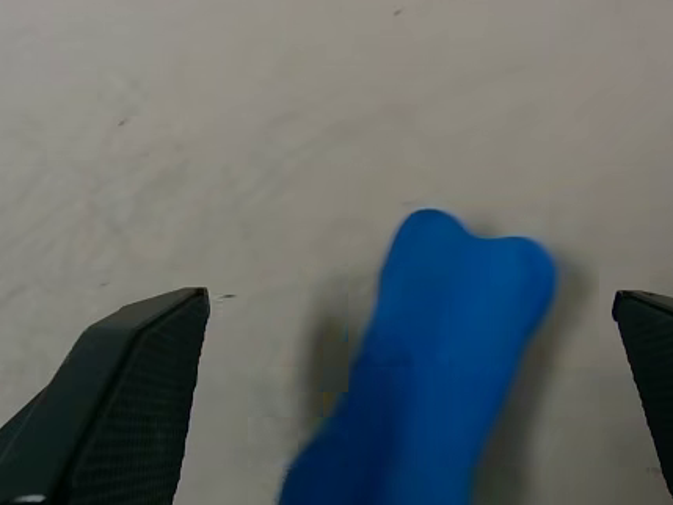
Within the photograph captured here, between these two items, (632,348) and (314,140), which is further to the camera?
(314,140)

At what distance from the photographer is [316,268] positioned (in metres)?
0.132

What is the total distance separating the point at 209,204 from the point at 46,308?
0.041 m

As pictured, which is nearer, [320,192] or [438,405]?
[438,405]

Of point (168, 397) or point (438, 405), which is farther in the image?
point (438, 405)

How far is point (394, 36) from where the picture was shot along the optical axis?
0.540ft

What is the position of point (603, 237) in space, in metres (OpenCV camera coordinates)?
(0.057, -0.003, 0.131)

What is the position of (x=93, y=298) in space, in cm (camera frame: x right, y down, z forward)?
(-5.2, 1.0, 13.3)

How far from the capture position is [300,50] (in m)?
0.163

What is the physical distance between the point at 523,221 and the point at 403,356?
0.045 m

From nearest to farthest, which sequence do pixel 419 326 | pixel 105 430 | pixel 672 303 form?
pixel 105 430, pixel 672 303, pixel 419 326

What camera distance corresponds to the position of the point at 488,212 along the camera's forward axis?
0.137 m

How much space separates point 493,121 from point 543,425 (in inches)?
2.90

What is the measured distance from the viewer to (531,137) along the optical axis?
5.77 inches

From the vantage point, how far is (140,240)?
13.9cm

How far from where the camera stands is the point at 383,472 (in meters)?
0.100

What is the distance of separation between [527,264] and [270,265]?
5.3 cm

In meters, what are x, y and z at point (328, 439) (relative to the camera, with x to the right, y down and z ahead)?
(-0.001, 0.032, 0.105)

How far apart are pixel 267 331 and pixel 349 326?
0.017 meters

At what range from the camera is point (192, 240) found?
13.8 centimetres

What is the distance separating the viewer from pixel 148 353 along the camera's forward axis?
0.074 metres

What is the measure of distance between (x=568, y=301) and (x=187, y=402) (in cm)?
7.7

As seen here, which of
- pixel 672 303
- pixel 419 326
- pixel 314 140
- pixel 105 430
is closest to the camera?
pixel 105 430
